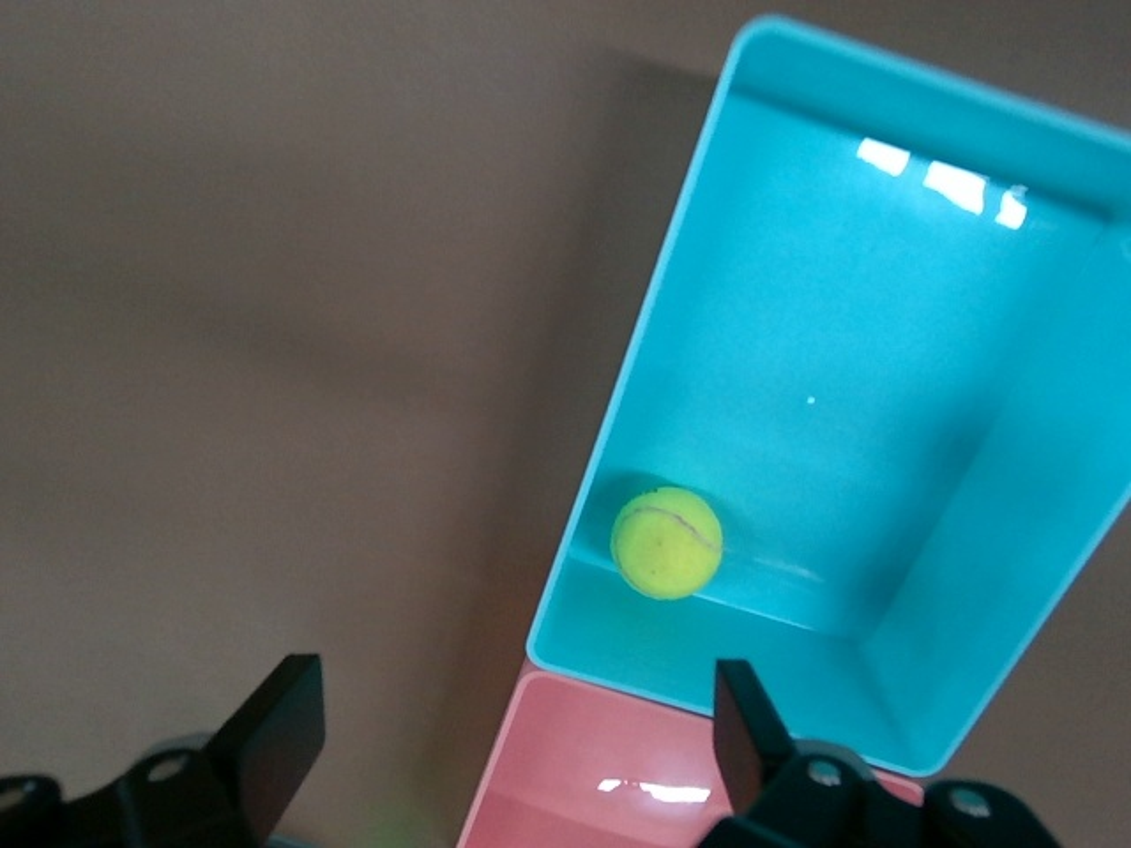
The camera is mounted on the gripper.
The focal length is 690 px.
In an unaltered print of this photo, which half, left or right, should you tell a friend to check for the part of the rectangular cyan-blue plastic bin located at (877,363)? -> right
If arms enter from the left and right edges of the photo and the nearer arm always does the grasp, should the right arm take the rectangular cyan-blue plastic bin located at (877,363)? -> yes
